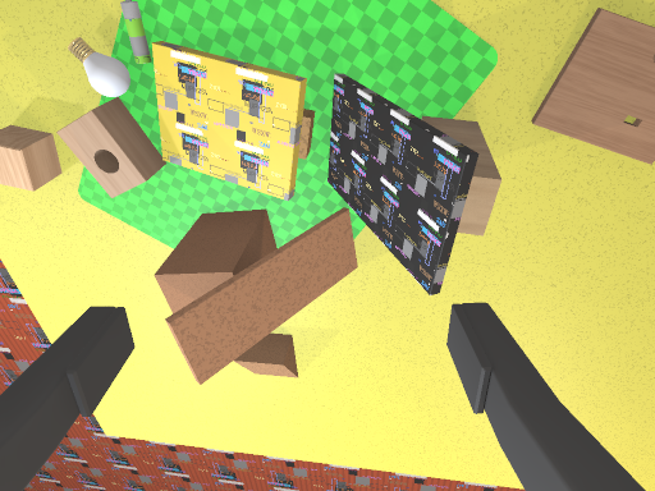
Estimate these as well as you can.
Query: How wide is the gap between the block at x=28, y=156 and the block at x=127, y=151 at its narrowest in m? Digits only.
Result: 0.050
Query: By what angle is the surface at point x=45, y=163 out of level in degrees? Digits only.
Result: 90
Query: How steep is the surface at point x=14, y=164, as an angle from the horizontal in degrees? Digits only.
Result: 0
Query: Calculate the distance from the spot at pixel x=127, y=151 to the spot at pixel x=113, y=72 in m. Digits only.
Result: 0.073
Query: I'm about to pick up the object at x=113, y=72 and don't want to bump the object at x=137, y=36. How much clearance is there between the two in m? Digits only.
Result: 0.012
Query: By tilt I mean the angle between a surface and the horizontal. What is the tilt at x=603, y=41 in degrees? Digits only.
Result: 0
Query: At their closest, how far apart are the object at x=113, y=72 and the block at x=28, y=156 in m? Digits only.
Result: 0.103
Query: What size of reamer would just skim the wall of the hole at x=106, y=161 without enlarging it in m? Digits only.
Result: 0.026
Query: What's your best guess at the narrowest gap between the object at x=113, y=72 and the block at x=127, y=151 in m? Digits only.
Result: 0.007
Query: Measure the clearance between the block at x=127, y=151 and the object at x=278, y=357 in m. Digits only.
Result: 0.255
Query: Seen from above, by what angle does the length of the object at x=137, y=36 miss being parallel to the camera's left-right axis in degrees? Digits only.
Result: 89
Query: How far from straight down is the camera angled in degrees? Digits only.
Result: 36
